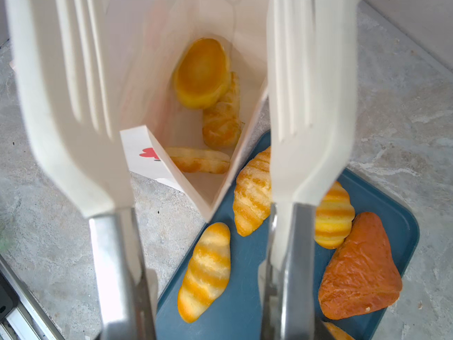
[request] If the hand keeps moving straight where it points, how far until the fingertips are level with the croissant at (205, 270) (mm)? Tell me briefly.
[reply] Approx. 161 mm.
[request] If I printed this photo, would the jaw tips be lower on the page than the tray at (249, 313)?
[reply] Nope.
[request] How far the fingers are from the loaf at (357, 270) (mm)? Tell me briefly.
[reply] I estimate 301 mm.
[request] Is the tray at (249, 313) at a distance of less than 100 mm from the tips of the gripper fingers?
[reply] nope
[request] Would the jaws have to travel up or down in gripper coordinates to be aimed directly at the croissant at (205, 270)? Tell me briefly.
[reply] Move the gripper down.
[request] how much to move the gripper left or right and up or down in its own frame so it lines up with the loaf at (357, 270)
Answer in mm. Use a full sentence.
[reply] Move the gripper 197 mm to the right and 172 mm down.
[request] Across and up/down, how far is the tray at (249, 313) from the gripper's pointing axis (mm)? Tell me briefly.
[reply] Go 62 mm to the right and 254 mm down.
